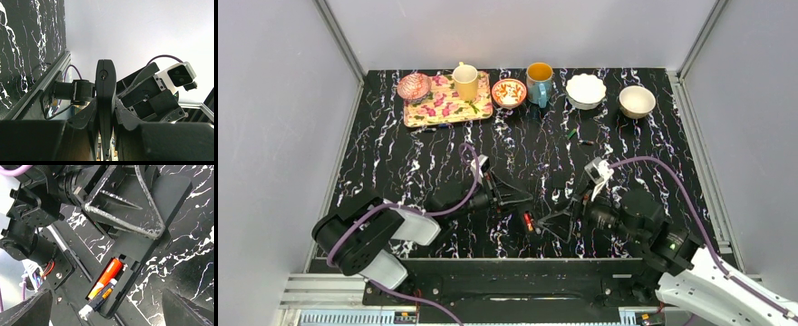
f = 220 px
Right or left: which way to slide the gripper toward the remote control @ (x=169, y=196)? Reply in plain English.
For the remote control @ (x=169, y=196), it's right.
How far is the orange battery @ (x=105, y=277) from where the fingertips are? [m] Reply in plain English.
The gap is 0.05 m.
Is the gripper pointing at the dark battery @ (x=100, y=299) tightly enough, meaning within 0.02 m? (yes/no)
no
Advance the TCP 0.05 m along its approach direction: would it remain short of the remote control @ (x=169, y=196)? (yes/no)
yes
